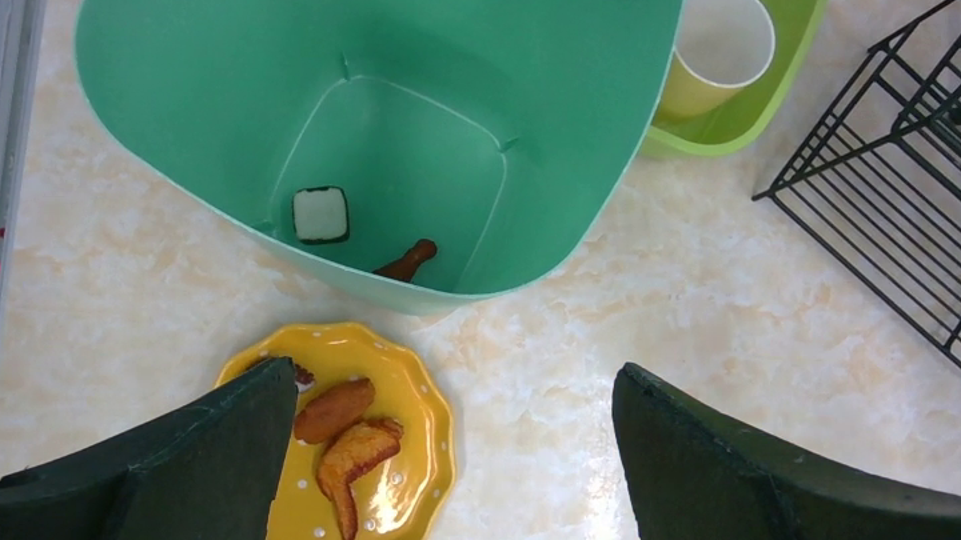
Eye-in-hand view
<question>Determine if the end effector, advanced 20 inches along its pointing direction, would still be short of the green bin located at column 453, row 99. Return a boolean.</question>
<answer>false</answer>
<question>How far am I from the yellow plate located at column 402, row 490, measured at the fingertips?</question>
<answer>12.6 inches</answer>
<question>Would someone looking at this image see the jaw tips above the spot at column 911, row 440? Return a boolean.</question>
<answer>true</answer>
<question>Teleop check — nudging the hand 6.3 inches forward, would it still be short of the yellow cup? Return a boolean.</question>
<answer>true</answer>
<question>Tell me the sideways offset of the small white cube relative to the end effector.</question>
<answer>4.0 inches left</answer>
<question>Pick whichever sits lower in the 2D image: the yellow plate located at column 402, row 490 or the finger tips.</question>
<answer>the yellow plate located at column 402, row 490</answer>
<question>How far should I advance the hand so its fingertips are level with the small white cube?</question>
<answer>10.6 inches</answer>
